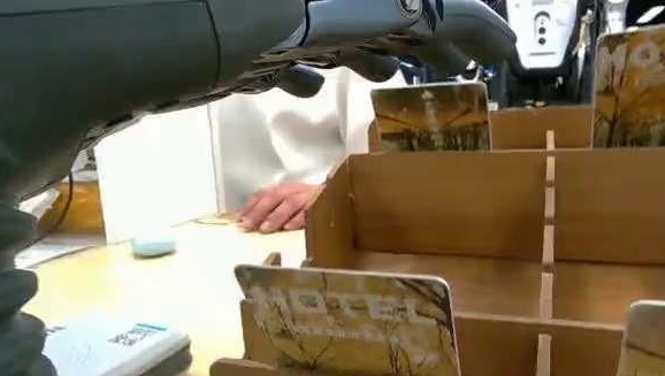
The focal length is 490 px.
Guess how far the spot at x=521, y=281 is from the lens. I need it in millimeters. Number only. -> 187
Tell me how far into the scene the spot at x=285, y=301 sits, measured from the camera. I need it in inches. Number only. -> 4.4
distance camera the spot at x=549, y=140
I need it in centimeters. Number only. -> 19.4
